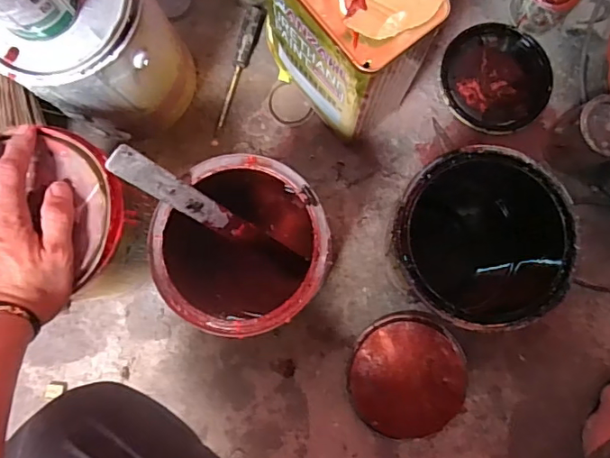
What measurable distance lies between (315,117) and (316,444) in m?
0.41

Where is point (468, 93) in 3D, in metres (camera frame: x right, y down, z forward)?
(0.219, -0.181, 0.647)

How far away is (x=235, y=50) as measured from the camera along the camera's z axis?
662mm

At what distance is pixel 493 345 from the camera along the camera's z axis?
24.95 inches

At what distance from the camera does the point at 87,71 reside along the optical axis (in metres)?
0.48

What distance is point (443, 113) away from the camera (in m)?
0.66

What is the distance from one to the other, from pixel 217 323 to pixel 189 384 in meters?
0.22

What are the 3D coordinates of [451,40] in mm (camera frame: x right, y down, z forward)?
(201, -258, 656)

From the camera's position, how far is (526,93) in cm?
64.7

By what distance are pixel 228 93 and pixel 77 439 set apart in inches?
17.28

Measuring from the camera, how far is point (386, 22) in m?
0.41

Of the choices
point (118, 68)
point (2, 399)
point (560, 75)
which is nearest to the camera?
point (2, 399)

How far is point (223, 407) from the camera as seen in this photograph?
2.146 feet

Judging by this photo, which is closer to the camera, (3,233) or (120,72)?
(3,233)

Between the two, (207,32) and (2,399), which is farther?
(207,32)

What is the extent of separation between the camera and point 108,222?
1.503ft

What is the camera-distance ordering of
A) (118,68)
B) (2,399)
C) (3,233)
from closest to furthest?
1. (2,399)
2. (3,233)
3. (118,68)

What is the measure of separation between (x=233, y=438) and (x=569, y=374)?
1.372ft

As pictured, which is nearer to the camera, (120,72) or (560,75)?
(120,72)

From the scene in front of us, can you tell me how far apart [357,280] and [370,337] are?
7.1 centimetres

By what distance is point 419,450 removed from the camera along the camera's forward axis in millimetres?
626

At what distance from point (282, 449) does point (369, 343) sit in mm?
164

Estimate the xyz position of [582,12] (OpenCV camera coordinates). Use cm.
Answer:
(36.7, -28.6, 62.1)
